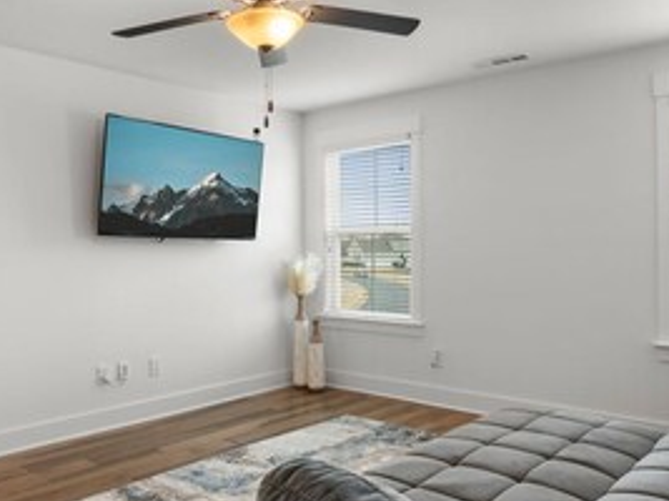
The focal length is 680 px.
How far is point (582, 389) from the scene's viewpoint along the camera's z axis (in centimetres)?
443

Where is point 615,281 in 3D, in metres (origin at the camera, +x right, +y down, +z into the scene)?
(1.77, 0.19, 4.29)

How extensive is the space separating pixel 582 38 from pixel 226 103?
8.83 ft

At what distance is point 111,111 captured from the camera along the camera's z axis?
4.62m

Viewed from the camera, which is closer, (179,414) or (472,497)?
(472,497)

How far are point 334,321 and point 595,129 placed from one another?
266 cm

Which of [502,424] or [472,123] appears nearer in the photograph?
[502,424]

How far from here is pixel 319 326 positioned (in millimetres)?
5844

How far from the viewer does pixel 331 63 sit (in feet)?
14.8

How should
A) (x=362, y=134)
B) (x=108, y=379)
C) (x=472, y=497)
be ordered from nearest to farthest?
(x=472, y=497)
(x=108, y=379)
(x=362, y=134)

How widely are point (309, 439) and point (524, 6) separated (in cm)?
283

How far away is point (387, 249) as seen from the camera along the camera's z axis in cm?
565

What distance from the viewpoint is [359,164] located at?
19.0 ft

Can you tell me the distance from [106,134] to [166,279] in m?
1.19

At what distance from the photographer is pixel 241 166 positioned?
17.2 ft

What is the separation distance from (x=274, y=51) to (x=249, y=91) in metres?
2.52

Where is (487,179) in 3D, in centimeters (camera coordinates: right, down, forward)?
(110, -52, 489)

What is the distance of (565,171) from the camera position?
452 centimetres

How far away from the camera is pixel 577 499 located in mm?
2039

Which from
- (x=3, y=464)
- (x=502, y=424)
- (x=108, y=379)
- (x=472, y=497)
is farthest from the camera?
(x=108, y=379)

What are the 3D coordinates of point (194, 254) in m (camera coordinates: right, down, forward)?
(-1.08, 0.03, 5.21)

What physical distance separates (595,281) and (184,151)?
115 inches

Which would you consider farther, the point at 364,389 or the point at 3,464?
the point at 364,389
